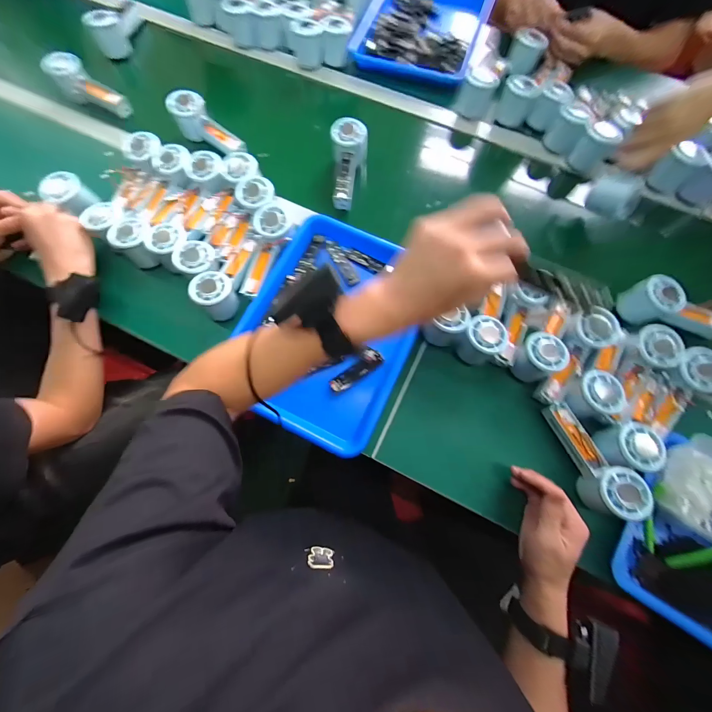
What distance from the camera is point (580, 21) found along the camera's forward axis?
0.569m

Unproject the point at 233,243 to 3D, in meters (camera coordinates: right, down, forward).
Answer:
(-0.202, -0.186, 0.504)

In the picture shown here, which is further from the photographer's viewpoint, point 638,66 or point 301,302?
point 638,66

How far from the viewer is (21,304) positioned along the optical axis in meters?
0.619

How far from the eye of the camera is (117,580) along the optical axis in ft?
0.547

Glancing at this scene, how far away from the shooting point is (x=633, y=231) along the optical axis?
71.4cm

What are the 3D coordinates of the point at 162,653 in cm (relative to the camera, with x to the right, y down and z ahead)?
(-9.8, 15.0, 15.4)

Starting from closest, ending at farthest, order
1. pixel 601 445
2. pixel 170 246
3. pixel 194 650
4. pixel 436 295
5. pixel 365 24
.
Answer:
pixel 194 650 < pixel 436 295 < pixel 601 445 < pixel 170 246 < pixel 365 24

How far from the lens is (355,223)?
0.893m

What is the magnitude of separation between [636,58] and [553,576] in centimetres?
122.0

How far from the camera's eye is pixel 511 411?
46.9cm

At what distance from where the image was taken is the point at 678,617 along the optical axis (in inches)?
14.09

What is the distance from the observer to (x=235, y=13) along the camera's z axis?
25.16 inches

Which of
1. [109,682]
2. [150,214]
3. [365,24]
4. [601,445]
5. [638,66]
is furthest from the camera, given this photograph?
[638,66]

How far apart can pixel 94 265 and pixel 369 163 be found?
26.46 inches

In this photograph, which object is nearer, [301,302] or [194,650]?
[194,650]

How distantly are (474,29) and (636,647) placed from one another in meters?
1.274

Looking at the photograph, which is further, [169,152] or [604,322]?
[169,152]

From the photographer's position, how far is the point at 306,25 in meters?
0.619

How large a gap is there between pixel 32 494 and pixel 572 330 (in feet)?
2.819

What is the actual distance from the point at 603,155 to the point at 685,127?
0.330 feet

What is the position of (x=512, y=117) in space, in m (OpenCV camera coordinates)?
(0.316, -0.482, 0.615)

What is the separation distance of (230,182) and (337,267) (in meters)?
0.229
